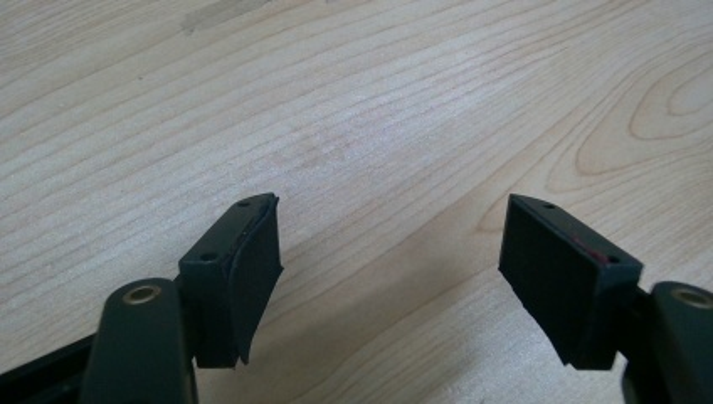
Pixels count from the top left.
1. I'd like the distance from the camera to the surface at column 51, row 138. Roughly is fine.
Around 12 cm.
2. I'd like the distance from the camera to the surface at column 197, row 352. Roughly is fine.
Around 7 cm.
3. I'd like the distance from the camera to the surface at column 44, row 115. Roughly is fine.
Around 12 cm.
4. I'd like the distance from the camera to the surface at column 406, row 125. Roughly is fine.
Around 13 cm.
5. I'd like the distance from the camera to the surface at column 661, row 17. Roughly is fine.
Around 16 cm.
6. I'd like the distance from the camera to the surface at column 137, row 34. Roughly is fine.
Around 13 cm.
